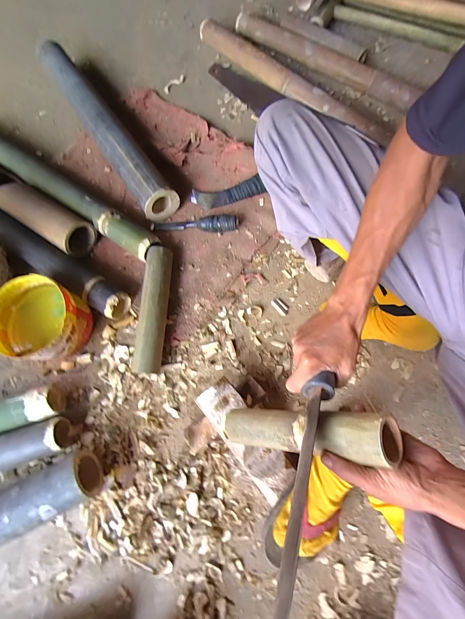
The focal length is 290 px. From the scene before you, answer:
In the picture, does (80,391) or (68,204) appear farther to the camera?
(68,204)

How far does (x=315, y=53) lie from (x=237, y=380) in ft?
2.681

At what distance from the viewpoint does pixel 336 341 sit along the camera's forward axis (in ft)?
1.141

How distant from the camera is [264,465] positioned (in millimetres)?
478

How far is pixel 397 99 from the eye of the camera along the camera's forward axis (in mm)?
669

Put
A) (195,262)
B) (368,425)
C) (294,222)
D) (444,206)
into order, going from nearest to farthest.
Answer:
(368,425), (444,206), (294,222), (195,262)

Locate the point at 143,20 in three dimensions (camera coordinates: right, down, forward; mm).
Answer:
(-258, -835, 853)

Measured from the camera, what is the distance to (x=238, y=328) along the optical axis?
606 mm

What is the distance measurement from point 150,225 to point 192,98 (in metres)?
0.390

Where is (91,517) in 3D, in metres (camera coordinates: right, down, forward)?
(-0.243, 0.359, 0.517)

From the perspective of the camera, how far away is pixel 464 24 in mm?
685

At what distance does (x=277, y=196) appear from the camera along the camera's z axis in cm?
44.4

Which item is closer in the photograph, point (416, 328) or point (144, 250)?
point (416, 328)

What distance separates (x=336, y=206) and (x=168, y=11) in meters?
0.978

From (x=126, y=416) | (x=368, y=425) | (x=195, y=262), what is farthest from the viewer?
(x=195, y=262)

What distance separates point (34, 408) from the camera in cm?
52.5

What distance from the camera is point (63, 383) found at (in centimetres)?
59.3

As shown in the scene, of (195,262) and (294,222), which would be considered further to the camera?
(195,262)

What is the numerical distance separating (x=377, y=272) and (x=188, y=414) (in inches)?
16.53

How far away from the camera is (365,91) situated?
700 mm

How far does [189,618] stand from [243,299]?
0.539 metres

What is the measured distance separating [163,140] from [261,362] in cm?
59.3

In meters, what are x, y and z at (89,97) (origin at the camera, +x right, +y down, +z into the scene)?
(-0.337, -0.500, 0.700)
